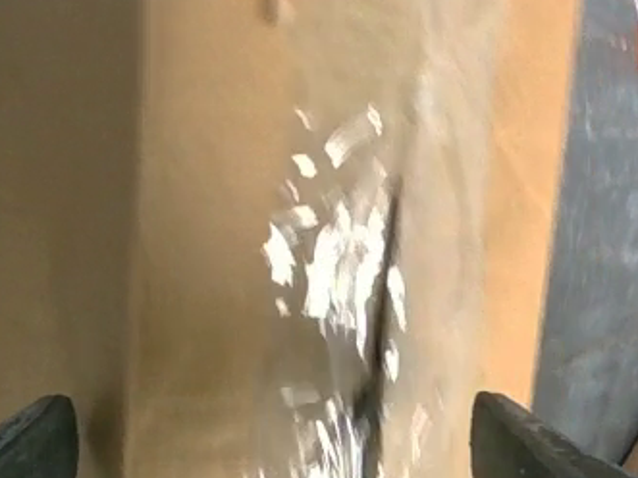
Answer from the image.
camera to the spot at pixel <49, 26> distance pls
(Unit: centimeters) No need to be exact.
About 17 cm
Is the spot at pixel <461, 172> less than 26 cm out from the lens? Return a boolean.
True
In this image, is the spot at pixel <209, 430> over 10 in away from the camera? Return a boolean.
False
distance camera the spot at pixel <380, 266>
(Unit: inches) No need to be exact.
About 6 in
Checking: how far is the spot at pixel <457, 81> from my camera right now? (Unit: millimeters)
About 155 mm
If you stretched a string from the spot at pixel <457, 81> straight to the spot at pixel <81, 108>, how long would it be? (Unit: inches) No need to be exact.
About 3 in
